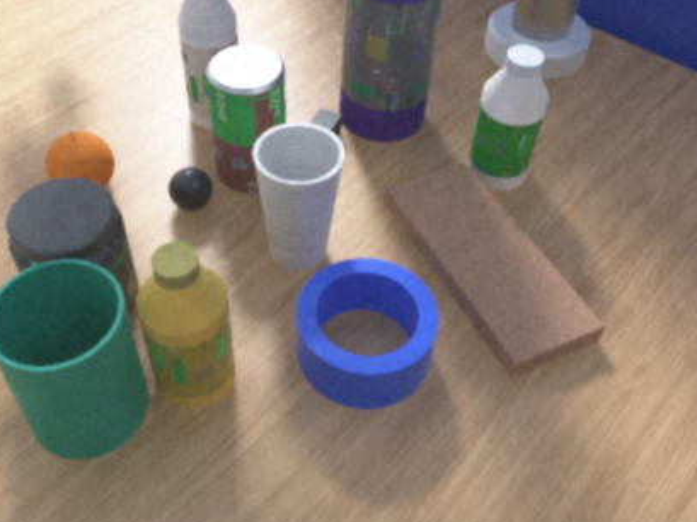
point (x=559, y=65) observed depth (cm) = 83
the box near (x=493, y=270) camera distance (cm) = 64
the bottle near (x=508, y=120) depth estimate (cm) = 67
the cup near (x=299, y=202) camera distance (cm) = 58
